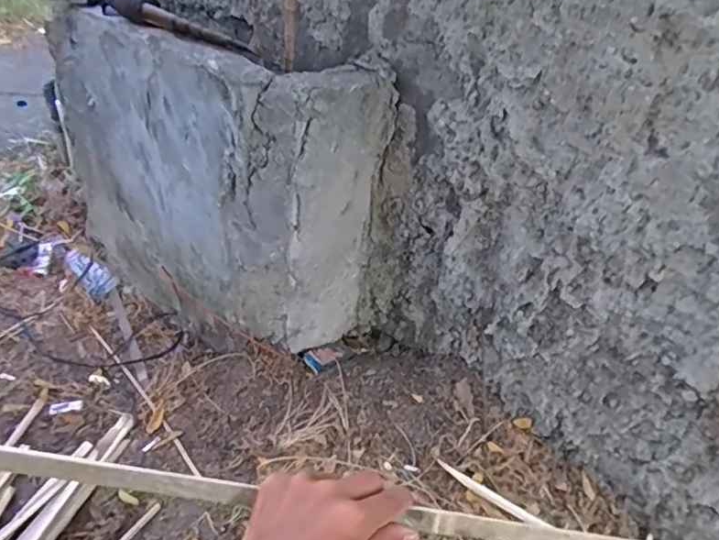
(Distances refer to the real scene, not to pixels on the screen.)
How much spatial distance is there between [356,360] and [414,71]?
545mm

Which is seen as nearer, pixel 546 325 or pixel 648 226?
pixel 648 226

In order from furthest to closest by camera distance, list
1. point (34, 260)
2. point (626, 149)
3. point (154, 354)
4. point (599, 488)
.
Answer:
point (34, 260), point (154, 354), point (599, 488), point (626, 149)

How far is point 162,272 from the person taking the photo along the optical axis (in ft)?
4.054

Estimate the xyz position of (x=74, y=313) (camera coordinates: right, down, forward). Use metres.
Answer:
(-0.638, 0.097, 1.277)

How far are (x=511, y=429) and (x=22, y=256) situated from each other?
1.180m

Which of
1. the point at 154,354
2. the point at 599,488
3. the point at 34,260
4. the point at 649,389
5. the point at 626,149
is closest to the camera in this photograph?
the point at 626,149

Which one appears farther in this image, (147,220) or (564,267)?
(147,220)

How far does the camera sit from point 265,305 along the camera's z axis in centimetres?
105.9

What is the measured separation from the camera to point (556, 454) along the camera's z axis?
3.421ft

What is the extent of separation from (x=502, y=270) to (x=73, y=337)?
89.8 centimetres

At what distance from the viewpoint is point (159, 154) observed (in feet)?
3.476

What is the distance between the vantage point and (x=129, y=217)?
1287mm

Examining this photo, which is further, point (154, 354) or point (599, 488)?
point (154, 354)

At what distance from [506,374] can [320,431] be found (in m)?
0.357

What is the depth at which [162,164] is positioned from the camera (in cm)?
107.6

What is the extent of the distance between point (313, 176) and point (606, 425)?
0.635m

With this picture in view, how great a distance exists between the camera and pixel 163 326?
125.0 centimetres

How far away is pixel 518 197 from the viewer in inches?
36.46

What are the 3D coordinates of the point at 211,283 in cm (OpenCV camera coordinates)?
(-29.0, 2.7, 112.2)

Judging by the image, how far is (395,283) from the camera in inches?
46.39

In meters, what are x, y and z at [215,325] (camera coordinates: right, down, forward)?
(-0.291, 0.111, 1.162)

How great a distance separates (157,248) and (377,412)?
0.570 m
